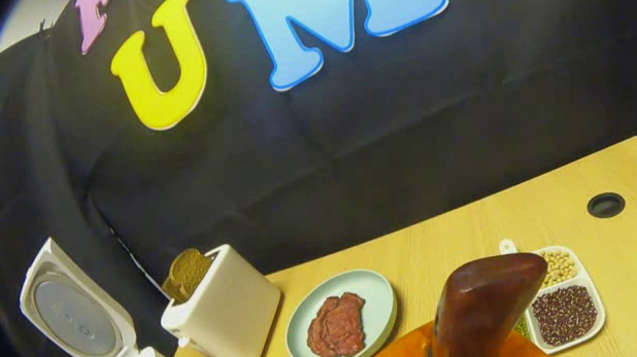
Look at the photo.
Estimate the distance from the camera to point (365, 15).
46.6 cm

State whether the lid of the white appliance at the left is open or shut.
The lid is open.

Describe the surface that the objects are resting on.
The objects are on a light wood-coloured tabletop.

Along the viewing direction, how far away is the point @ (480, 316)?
7.4 cm

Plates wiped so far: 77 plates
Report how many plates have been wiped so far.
77 plates

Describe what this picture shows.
A tilted view shows a wooden table in front of a black cloth with colourful letters, holding a plate with what looks like a piece of meat, a white container, a divided tray of beans or grains, and an orange and dark brown object close to the camera.

